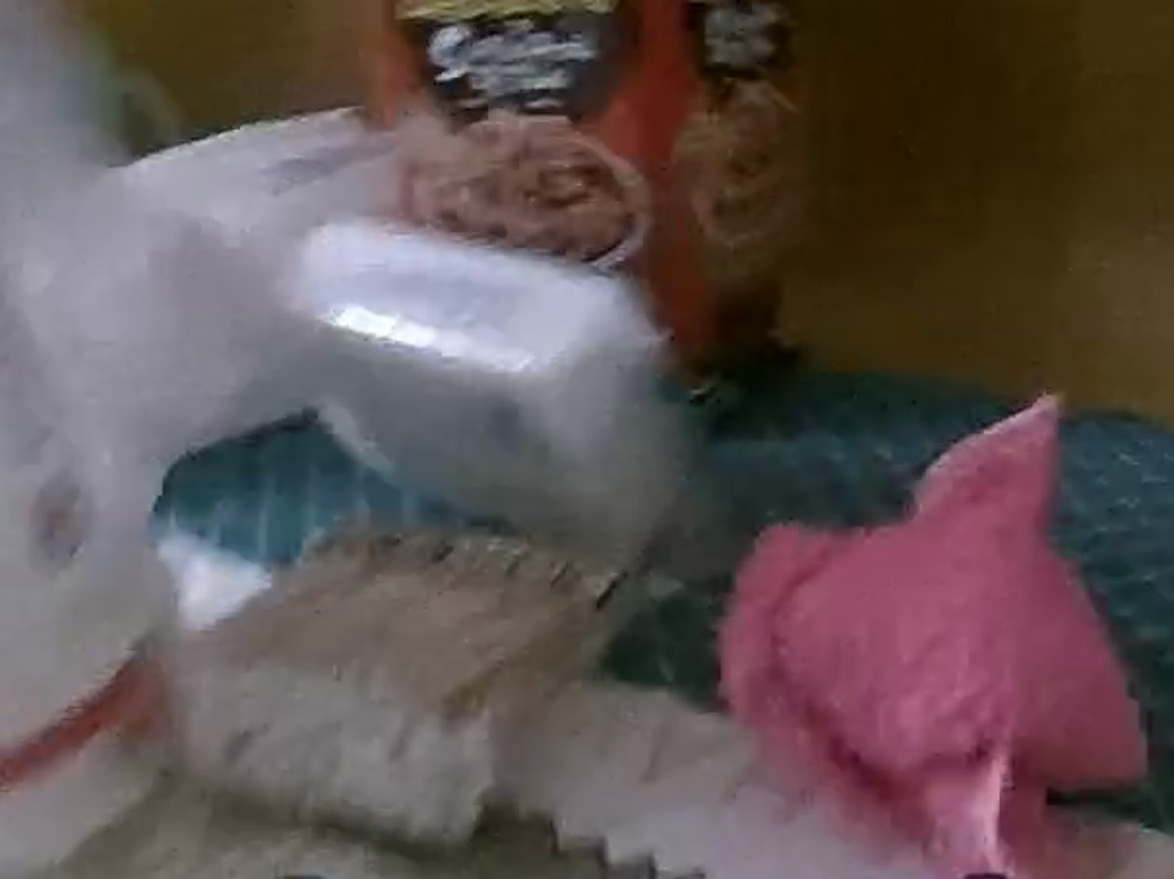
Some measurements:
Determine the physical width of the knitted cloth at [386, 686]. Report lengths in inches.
around 2.8 inches
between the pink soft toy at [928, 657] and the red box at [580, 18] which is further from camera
the red box
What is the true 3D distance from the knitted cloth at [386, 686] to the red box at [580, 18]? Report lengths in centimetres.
around 17.6 centimetres
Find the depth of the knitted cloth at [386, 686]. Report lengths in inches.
around 9.5 inches
